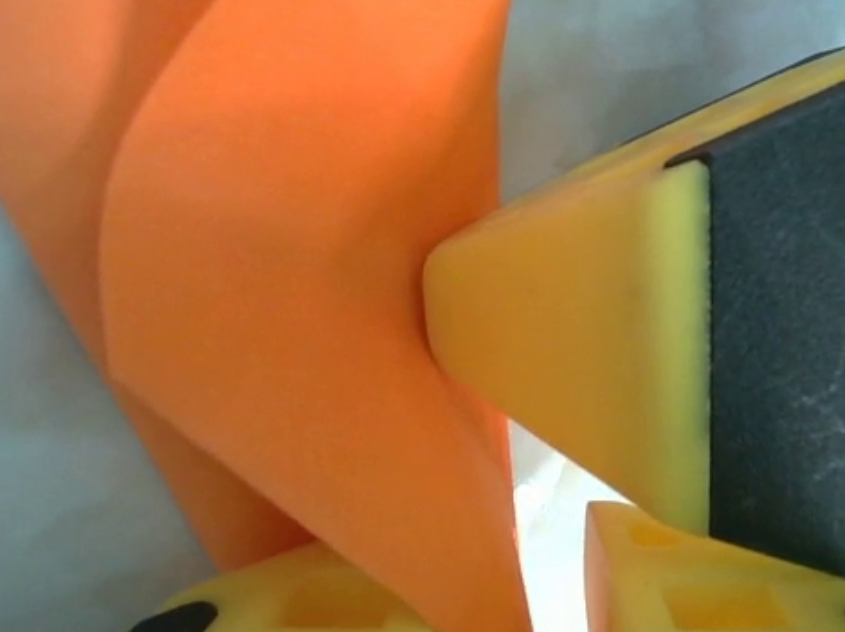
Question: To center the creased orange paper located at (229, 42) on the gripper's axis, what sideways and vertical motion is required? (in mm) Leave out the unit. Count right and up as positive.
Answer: (-30, 62)

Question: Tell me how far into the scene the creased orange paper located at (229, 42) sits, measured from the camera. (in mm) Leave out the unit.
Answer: 70

